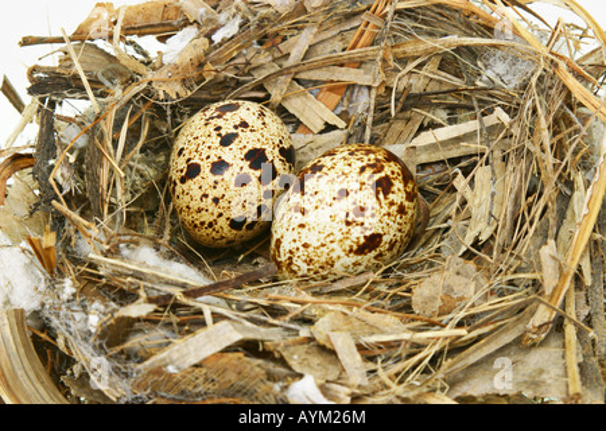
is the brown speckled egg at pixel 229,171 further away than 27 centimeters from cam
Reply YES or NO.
NO.
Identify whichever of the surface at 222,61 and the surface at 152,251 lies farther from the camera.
surface at 222,61
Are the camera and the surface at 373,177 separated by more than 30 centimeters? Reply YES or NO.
NO.
